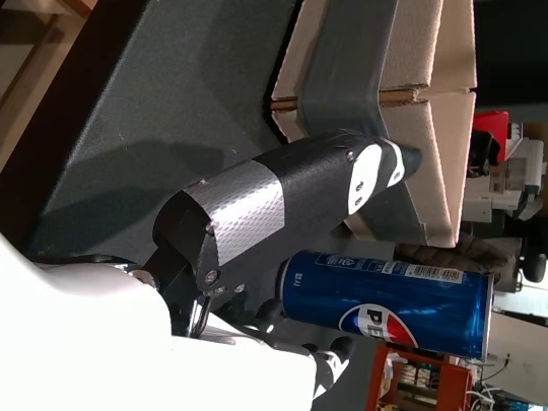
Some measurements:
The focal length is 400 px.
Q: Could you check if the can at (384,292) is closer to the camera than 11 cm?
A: no
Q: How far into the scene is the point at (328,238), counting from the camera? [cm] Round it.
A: Looks like 35 cm.
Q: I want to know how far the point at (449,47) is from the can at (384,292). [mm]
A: Around 282 mm.
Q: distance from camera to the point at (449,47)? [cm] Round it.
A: I'd say 40 cm.
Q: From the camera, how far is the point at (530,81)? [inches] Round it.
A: Roughly 109 in from the viewpoint.
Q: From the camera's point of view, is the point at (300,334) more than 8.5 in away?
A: yes
